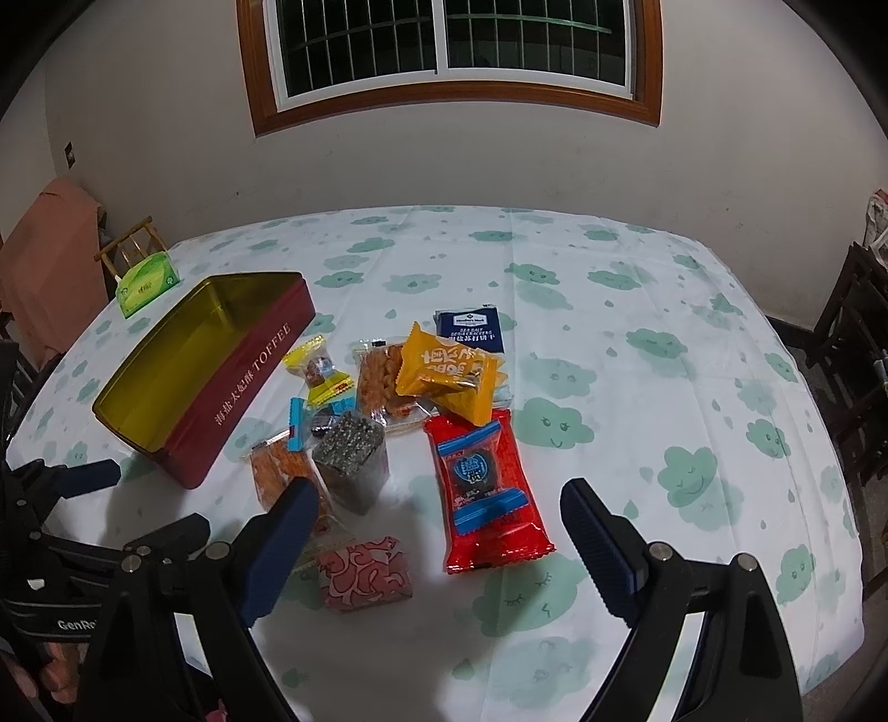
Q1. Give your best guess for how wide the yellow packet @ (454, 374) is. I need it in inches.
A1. 1.7 inches

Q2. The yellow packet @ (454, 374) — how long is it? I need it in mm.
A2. 65 millimetres

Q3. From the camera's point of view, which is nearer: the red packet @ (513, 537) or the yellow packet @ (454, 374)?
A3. The red packet

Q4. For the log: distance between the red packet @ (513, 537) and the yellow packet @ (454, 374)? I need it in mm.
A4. 108 millimetres

